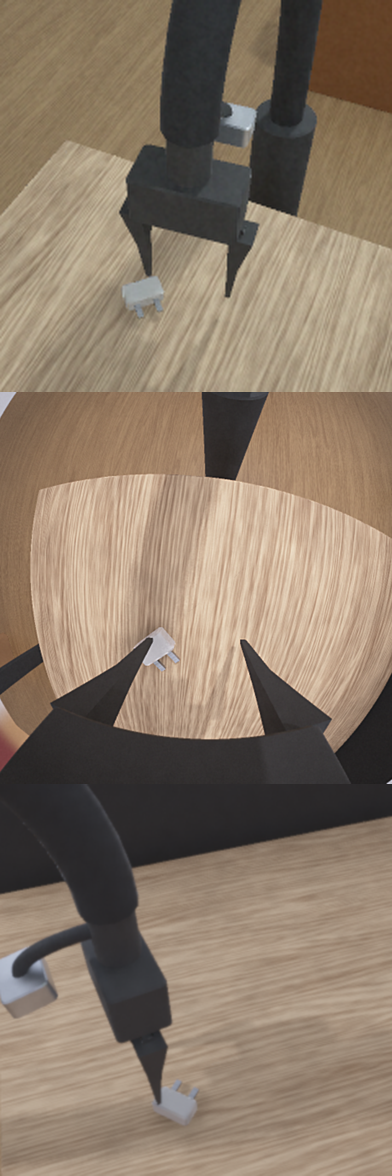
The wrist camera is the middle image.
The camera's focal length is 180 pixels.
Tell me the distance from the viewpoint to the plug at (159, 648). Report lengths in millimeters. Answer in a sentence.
The estimated depth of the plug at (159, 648) from the camera is 180 mm.

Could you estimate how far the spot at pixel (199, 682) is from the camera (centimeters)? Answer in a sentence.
In camera coordinates, the spot at pixel (199, 682) has a depth of 20.6 cm.

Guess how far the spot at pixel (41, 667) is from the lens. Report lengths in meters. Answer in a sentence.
Along the camera's viewing axis, the spot at pixel (41, 667) is 1.349 m out.

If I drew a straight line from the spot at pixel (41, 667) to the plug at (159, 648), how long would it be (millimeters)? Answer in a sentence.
The segment joining the spot at pixel (41, 667) and the plug at (159, 648) has a length of 2200 mm.

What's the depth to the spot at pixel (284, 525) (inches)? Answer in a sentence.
The camera sees the spot at pixel (284, 525) at a depth of 6.6 in.

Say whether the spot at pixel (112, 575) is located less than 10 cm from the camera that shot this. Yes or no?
No

